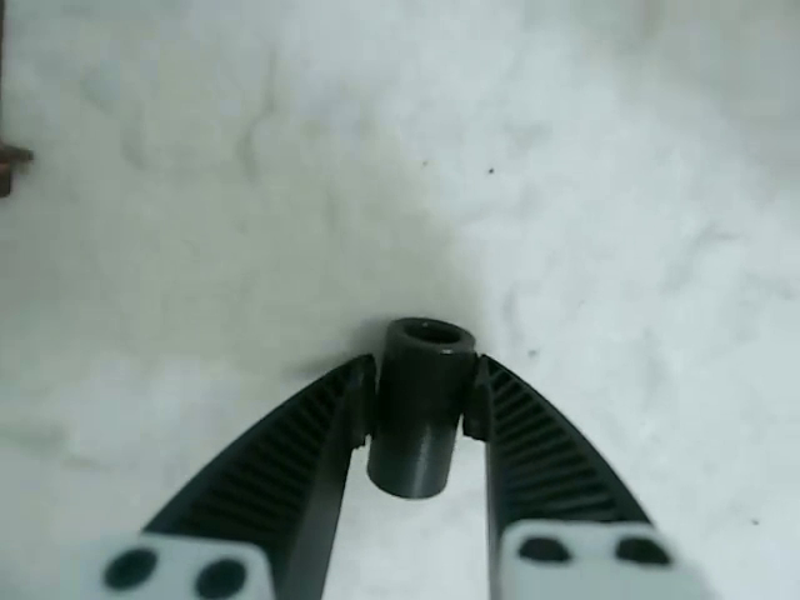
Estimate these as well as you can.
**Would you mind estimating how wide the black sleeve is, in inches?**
0.7 inches

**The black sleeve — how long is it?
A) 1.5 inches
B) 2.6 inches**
A)

